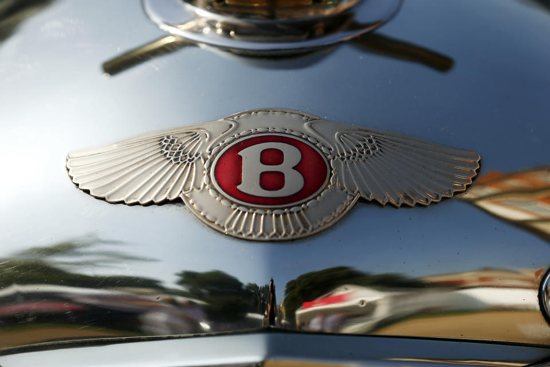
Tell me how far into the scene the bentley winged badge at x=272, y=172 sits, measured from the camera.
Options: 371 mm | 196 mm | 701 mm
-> 196 mm
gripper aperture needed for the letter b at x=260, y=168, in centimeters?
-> 1.2 cm
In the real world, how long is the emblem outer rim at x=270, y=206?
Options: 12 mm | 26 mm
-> 26 mm
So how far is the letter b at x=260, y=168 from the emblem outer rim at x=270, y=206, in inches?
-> 0.4 in
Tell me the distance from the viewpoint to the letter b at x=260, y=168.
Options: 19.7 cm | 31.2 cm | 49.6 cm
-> 19.7 cm
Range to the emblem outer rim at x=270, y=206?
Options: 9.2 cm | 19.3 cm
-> 19.3 cm
